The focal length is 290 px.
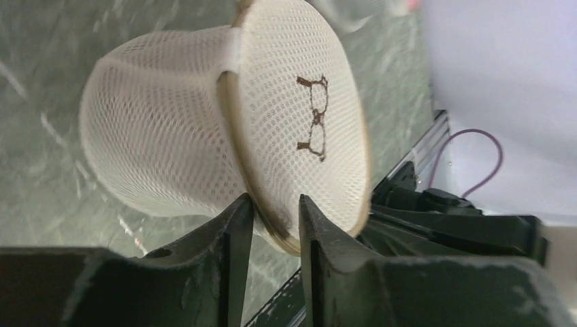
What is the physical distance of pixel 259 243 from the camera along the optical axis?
0.375 metres

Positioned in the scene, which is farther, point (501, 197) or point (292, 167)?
point (501, 197)

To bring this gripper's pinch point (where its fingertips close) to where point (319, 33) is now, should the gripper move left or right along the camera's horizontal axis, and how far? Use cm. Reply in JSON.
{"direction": "right", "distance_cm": 2.7}

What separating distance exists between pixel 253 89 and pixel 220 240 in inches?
3.02

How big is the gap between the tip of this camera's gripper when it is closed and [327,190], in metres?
0.055

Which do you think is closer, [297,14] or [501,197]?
[297,14]

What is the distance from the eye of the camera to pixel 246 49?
13.4cm

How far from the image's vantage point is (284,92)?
15.8 cm

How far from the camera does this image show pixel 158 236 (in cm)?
28.9

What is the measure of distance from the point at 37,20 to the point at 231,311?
0.251 metres

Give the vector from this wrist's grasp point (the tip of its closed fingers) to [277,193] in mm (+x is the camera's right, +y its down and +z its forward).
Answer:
(1, -3, 1)

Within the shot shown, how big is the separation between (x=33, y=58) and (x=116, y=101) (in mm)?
99

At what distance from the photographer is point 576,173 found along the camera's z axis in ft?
1.850

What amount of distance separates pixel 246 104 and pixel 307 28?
0.078 meters

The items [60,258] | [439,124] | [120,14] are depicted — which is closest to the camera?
[60,258]

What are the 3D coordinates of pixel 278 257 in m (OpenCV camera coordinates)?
(-0.012, 0.126, 0.399)

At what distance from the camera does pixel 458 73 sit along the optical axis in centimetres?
61.3

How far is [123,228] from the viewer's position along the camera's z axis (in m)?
0.267

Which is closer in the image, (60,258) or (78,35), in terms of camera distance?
(60,258)

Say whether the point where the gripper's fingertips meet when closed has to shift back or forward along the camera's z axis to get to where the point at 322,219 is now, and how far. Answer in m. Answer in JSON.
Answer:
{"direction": "back", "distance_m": 0.043}

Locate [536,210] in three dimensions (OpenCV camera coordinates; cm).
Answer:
(56.3, 10.1, 65.6)

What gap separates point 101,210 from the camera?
253mm

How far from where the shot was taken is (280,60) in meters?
0.155

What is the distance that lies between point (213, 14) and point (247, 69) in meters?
0.200

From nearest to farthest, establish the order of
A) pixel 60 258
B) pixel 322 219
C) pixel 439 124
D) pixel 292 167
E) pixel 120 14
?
1. pixel 60 258
2. pixel 322 219
3. pixel 292 167
4. pixel 120 14
5. pixel 439 124

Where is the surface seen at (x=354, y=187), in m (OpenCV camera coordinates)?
(0.050, 0.017, 0.220)

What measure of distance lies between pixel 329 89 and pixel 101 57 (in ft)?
0.619
